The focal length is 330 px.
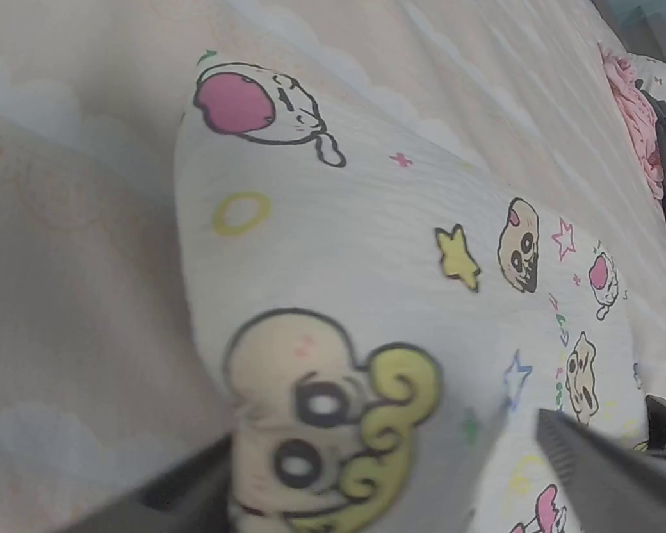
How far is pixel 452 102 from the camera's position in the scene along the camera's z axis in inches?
6.42

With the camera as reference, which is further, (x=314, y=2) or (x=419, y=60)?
(x=419, y=60)

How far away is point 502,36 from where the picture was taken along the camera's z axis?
219 millimetres

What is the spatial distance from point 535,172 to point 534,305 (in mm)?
109

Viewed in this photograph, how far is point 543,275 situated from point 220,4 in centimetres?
20.6

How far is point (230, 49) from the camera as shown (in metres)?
0.108

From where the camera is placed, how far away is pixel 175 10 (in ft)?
0.312

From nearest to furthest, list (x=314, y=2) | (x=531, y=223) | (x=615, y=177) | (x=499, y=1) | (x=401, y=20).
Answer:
(x=314, y=2) → (x=401, y=20) → (x=531, y=223) → (x=499, y=1) → (x=615, y=177)

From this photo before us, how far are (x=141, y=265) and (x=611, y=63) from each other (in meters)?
0.875

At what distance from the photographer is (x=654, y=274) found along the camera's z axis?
41.0cm

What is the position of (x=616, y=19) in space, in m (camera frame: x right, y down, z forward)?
(1.248, -1.171, 0.923)

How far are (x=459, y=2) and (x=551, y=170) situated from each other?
15.0cm

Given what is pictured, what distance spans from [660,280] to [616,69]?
47.2 cm

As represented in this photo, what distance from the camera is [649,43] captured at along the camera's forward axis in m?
0.847

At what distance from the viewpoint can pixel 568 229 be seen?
0.197m

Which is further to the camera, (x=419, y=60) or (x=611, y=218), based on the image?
(x=611, y=218)

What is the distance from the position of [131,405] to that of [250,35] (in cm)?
12.4

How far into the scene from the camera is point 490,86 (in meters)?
0.190

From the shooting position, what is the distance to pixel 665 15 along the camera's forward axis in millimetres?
788

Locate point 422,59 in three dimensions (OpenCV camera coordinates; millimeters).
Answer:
(44, -112, 155)

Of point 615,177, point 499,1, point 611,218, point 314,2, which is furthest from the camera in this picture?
point 615,177

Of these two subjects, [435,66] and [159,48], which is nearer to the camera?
[159,48]

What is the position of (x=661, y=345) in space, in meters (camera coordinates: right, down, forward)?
(0.565, 0.154, 0.394)
